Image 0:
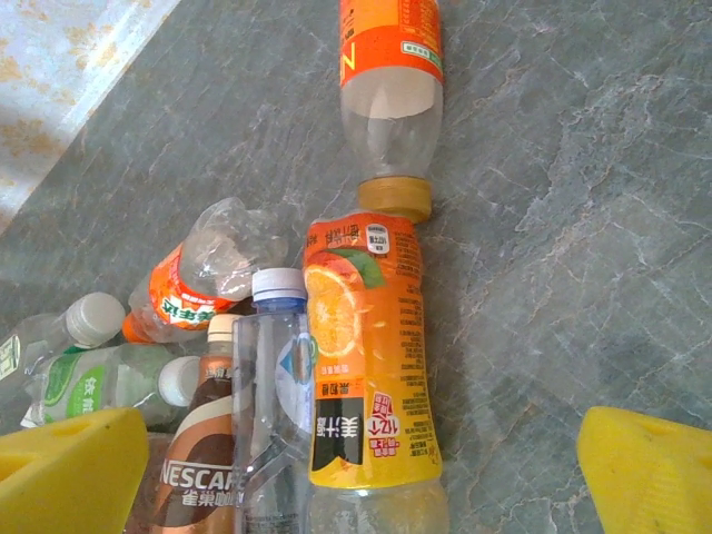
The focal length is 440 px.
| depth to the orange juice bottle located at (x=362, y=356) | 19 centimeters |
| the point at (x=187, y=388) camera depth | 28 centimeters |
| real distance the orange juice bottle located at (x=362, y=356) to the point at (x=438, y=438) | 7 centimeters |
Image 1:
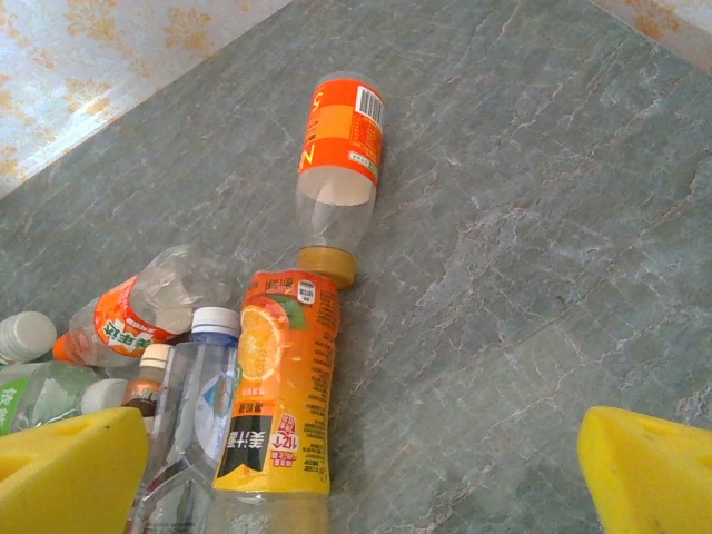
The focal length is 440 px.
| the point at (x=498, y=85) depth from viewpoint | 35 centimeters |
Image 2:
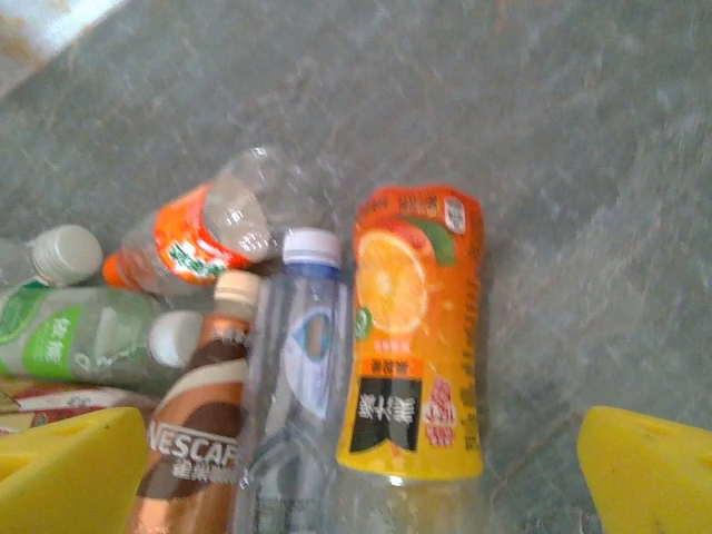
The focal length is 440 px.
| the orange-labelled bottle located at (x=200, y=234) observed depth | 24 centimeters |
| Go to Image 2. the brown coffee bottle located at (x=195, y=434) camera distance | 21 centimeters |
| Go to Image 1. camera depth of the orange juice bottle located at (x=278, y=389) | 24 centimeters |
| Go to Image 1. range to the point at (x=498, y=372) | 25 centimeters |
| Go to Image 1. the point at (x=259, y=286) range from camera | 26 centimeters |
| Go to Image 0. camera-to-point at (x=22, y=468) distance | 7 centimeters |
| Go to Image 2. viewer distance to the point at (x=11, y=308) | 28 centimeters |
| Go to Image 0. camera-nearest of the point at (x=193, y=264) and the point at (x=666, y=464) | the point at (x=666, y=464) |
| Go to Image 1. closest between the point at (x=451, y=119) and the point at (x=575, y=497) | the point at (x=575, y=497) |
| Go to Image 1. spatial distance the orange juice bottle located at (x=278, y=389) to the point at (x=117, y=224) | 31 centimeters |
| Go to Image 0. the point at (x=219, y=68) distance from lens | 39 centimeters |
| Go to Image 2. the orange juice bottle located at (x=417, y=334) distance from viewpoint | 18 centimeters |
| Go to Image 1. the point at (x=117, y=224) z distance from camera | 44 centimeters |
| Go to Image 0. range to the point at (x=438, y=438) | 23 centimeters |
